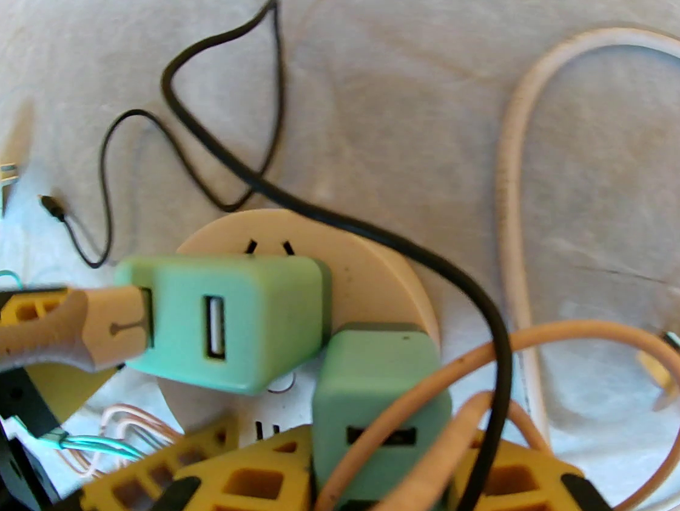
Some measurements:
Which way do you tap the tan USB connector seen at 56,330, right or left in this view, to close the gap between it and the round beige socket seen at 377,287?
right

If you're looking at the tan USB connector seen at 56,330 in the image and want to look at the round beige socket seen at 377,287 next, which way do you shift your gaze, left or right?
right

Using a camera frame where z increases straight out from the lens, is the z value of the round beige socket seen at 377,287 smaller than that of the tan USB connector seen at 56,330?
no

